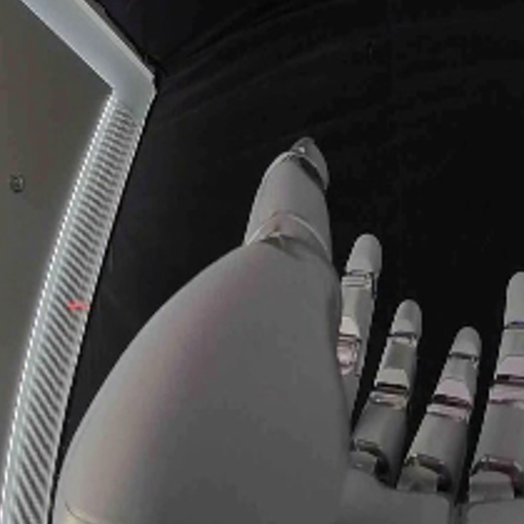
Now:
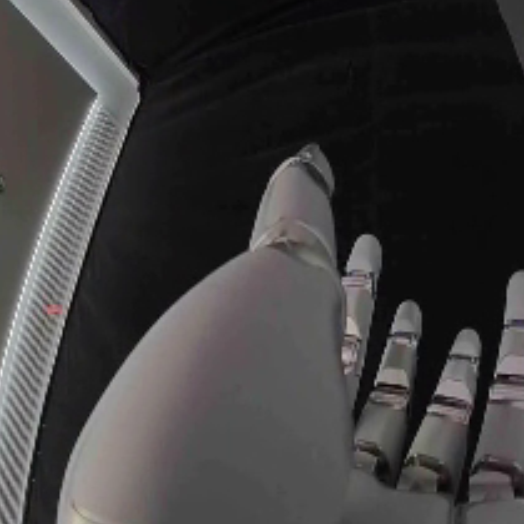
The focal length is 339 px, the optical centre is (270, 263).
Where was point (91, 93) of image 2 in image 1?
[106, 89]
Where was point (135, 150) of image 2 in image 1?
[153, 144]
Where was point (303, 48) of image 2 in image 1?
[320, 31]
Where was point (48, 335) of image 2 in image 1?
[70, 332]
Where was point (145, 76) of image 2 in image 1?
[160, 68]
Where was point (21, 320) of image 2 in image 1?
[43, 318]
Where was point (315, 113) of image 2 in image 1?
[336, 96]
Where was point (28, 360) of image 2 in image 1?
[51, 359]
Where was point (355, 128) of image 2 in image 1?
[377, 109]
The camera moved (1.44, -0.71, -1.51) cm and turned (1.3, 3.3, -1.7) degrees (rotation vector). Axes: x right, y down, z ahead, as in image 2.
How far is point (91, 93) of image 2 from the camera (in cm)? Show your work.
Same point in image 1: (106, 89)
Lens distortion: too large to triangulate
Depth ≈ 156.8 cm
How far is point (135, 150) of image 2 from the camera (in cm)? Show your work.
Same point in image 1: (153, 144)
Lens distortion: too large to triangulate
Depth ≈ 154.9 cm
